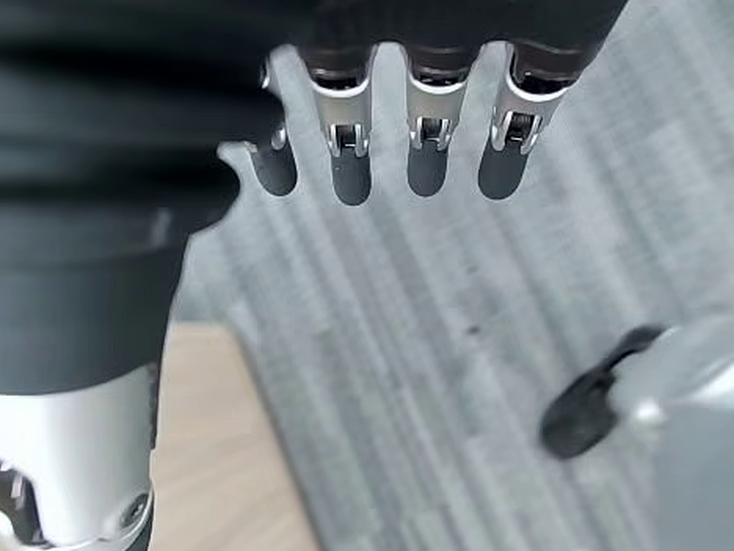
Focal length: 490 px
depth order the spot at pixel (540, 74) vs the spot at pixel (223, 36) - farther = spot at pixel (540, 74)
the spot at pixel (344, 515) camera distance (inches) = 25.1
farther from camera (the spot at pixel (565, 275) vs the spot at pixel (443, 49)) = spot at pixel (565, 275)
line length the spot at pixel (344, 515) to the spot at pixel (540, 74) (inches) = 25.1
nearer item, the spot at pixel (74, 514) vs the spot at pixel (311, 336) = spot at pixel (74, 514)
